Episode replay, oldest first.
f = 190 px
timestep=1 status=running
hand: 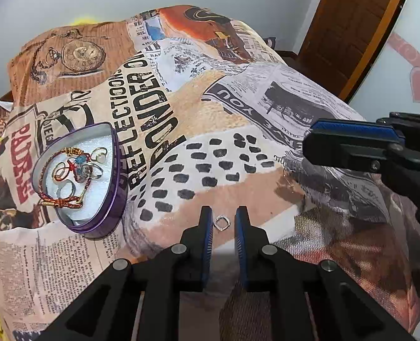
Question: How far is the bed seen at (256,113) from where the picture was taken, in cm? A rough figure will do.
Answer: 19 cm.

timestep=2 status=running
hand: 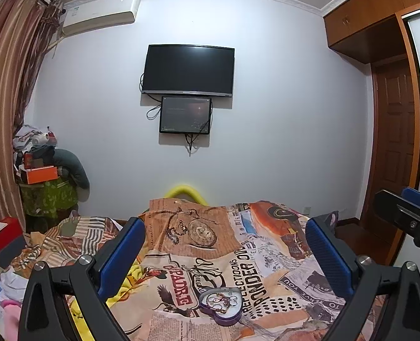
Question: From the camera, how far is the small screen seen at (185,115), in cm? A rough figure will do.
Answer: 144 cm.

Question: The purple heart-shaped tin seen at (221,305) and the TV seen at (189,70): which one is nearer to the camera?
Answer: The purple heart-shaped tin.

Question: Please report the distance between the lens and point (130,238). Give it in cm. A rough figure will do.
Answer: 10 cm.

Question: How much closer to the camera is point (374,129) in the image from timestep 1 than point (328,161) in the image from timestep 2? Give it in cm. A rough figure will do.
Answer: 163 cm.

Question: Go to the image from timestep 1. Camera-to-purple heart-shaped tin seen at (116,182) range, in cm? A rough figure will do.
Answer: 14 cm.

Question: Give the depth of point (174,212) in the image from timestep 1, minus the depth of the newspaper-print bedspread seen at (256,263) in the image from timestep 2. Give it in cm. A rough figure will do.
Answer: -41 cm.

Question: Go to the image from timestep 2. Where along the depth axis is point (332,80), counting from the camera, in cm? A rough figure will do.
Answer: 155 cm.

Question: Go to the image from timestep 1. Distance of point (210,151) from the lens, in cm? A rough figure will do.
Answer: 15 cm.

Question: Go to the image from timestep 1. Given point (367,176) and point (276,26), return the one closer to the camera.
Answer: Point (367,176).

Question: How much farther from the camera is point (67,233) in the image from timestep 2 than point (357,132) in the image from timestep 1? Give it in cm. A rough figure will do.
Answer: 76 cm.

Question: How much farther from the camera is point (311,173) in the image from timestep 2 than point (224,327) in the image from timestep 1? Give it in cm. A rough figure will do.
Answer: 163 cm.

